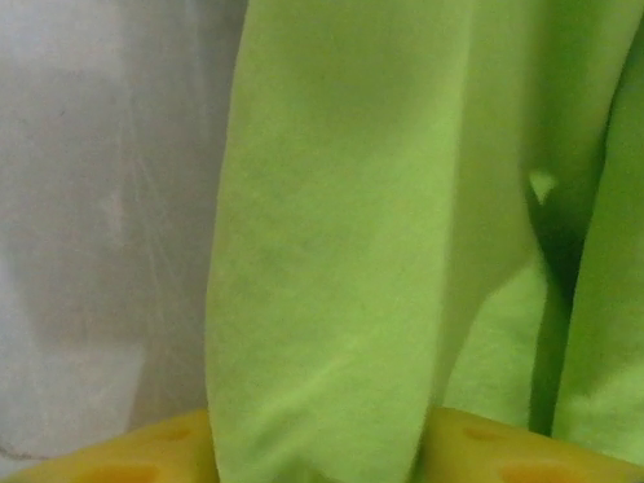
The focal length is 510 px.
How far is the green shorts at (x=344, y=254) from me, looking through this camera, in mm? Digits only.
61
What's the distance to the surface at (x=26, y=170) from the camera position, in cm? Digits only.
7.7
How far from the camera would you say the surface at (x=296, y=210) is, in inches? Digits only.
2.3
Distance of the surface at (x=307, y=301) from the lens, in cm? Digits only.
6.1
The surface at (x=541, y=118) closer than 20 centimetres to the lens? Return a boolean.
True
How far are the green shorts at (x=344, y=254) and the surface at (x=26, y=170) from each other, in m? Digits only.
0.052
